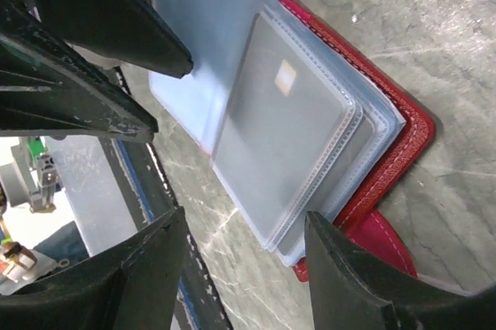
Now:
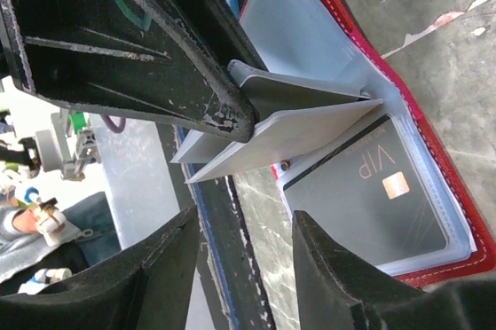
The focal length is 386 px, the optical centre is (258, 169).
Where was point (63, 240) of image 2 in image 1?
[39, 273]
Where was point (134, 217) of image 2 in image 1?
[97, 231]
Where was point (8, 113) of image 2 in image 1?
out of view
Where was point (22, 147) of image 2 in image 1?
out of view
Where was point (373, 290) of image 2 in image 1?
on the gripper
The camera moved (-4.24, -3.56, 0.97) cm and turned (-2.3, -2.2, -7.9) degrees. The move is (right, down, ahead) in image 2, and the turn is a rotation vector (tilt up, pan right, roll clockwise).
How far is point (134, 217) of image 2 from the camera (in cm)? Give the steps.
Same point in image 1: (97, 231)
Lens distortion: small
Corrected for the turn = (97, 231) rotated by (2.3, 2.2, 7.9) degrees = (109, 193)
Parallax in x = 109 − 134 = -25 px
Pixels from centre = 109 − 258 = -149 px
Depth = (focal length × move right − pixels from centre × move ahead) / parallax = (386 × (-4.24) − (-149) × 0.97) / (-25) = (-1636.64 − (-144.53)) / (-25) = -1492.11 / (-25) = 59.7 cm
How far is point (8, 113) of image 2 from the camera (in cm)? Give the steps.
Same point in image 1: out of view, so can't triangulate
Depth ≈ 230.4 cm
